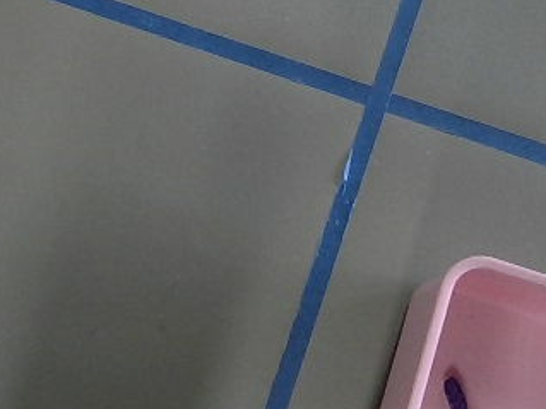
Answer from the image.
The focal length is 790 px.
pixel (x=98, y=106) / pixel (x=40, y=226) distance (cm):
6.4
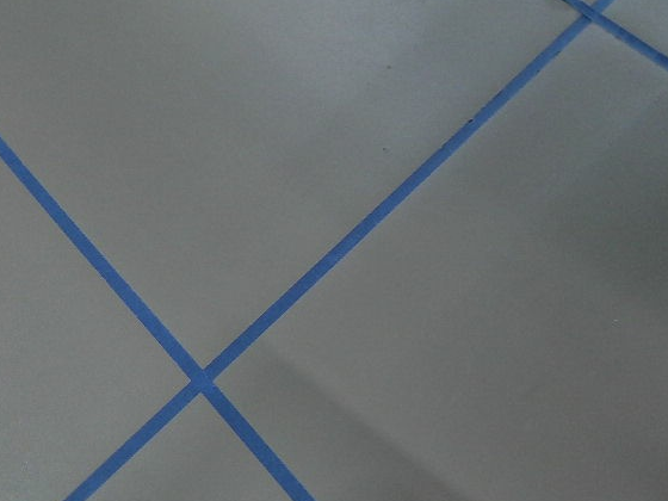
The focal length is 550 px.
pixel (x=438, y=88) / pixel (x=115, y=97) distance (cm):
25.3
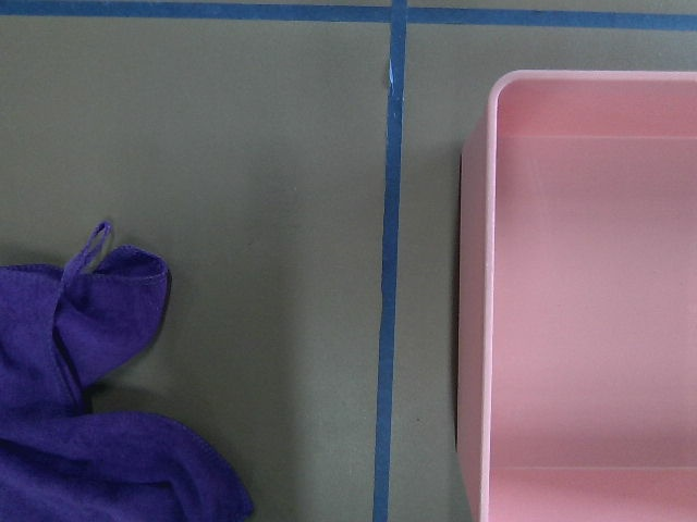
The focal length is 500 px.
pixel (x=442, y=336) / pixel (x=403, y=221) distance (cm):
8.2
